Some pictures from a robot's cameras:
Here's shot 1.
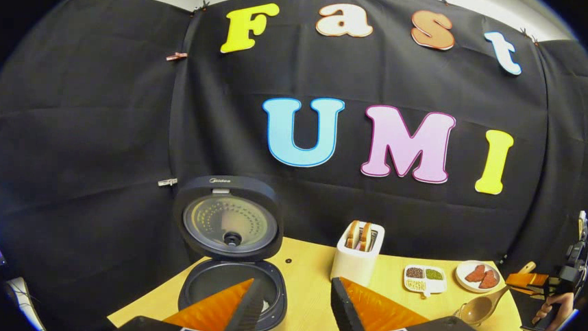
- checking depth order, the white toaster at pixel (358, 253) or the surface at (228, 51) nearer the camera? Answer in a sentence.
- Of the white toaster at pixel (358, 253) and the surface at (228, 51), the lower depth value goes to the white toaster at pixel (358, 253).
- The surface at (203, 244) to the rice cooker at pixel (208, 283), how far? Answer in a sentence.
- The vector from the surface at (203, 244) to the rice cooker at pixel (208, 283) has a length of 11.0 cm.
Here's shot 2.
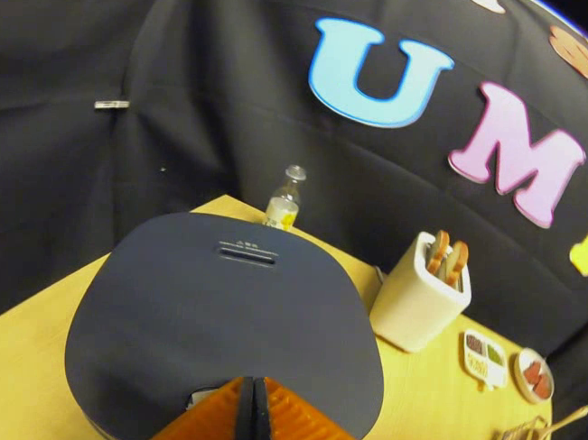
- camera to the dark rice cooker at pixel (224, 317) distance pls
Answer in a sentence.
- Along the camera's viewing axis, the dark rice cooker at pixel (224, 317) is 16.6 cm out.
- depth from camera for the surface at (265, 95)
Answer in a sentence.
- The camera sees the surface at (265, 95) at a depth of 65.9 cm.
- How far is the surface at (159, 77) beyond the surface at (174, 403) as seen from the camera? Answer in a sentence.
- Along the viewing axis, the surface at (159, 77) lies beyond the surface at (174, 403) by 56.3 cm.
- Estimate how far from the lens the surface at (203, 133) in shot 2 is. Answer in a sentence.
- The distance between the lens and the surface at (203, 133) in shot 2 is 73.0 cm.
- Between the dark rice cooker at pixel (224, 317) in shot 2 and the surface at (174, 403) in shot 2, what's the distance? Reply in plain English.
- Straight-line distance, the dark rice cooker at pixel (224, 317) in shot 2 to the surface at (174, 403) in shot 2: 7.0 cm.
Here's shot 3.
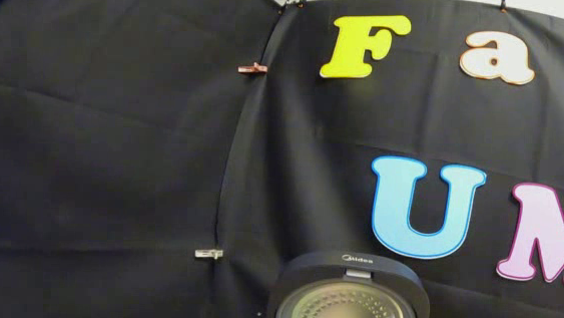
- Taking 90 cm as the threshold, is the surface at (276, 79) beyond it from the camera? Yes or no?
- Yes.
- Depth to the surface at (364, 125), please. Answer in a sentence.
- The camera is separated from the surface at (364, 125) by 98.7 cm.
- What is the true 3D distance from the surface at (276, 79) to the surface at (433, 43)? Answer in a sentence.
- The surface at (433, 43) lies at a distance from the surface at (276, 79) of about 56.1 cm.
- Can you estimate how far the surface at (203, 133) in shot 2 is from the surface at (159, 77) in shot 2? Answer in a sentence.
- The distance of the surface at (159, 77) in shot 2 from the surface at (203, 133) in shot 2 is about 24.8 cm.
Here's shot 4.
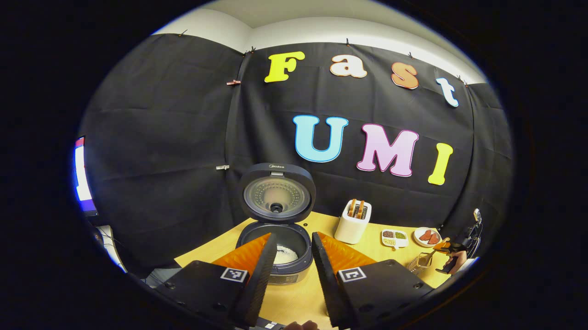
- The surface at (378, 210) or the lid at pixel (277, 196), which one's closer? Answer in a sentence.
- Checking the lid at pixel (277, 196) against the surface at (378, 210), the one with less depth is the lid at pixel (277, 196).
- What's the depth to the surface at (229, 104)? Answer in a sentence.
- The depth at the surface at (229, 104) is 92.9 cm.
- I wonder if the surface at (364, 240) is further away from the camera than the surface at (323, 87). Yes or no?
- No.
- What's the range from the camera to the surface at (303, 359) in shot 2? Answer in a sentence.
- The surface at (303, 359) in shot 2 appears at a camera distance of 15.8 cm.
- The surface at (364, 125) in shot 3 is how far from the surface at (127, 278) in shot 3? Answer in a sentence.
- The surface at (127, 278) in shot 3 and the surface at (364, 125) in shot 3 are 86.5 cm apart.
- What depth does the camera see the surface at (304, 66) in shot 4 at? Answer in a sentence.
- In camera coordinates, the surface at (304, 66) in shot 4 has a depth of 76.0 cm.
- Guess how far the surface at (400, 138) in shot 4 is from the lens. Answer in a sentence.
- The surface at (400, 138) in shot 4 has a depth from the camera of 65.4 cm.
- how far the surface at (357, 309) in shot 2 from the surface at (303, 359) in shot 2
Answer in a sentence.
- The surface at (357, 309) in shot 2 and the surface at (303, 359) in shot 2 are 7.1 cm apart.
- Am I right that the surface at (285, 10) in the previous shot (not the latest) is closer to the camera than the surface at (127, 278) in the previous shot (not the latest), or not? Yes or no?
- No.
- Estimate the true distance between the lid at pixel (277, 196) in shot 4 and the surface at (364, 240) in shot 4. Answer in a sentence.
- The real-world distance between the lid at pixel (277, 196) in shot 4 and the surface at (364, 240) in shot 4 is approximately 51.5 cm.
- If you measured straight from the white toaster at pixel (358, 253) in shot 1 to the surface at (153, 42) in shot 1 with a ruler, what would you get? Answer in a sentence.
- Between the white toaster at pixel (358, 253) in shot 1 and the surface at (153, 42) in shot 1, the distance is 133.7 cm.
